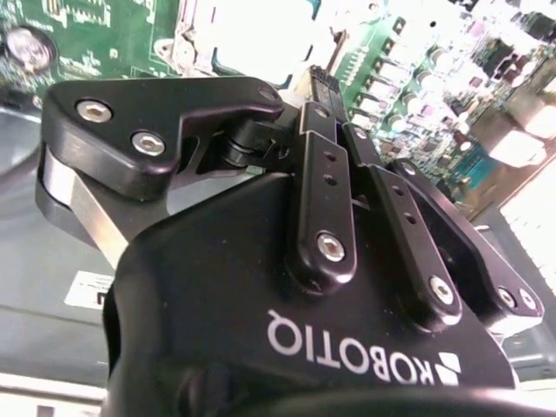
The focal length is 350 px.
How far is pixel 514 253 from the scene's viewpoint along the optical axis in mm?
187

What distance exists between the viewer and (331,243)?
0.07 m

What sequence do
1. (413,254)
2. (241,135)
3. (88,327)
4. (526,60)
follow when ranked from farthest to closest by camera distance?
(526,60) → (88,327) → (241,135) → (413,254)

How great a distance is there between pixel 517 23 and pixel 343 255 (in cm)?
18.0

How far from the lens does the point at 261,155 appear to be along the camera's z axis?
109 millimetres

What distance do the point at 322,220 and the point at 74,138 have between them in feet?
0.17

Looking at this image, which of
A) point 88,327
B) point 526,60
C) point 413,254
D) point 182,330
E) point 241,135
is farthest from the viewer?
point 526,60

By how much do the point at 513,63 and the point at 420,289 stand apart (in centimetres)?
17.0

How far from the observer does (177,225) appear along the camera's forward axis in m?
0.06

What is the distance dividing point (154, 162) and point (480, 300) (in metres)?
0.08

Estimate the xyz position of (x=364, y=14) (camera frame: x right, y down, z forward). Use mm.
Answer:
(42, -94, 167)

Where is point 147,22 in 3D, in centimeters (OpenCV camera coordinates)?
(-6.6, -9.4, 17.3)

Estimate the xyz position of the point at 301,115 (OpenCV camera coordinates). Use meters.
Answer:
(0.008, -0.029, 0.111)

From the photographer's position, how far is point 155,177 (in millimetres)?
69

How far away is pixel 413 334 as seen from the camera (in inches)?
2.55

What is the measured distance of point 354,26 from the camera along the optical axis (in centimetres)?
16.9

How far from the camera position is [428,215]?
0.340 feet

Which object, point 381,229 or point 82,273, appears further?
point 82,273

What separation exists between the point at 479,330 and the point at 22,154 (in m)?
0.22

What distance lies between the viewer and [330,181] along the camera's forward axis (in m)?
0.09

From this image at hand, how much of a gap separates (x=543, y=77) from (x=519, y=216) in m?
0.07

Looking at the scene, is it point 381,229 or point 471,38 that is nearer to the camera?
point 381,229
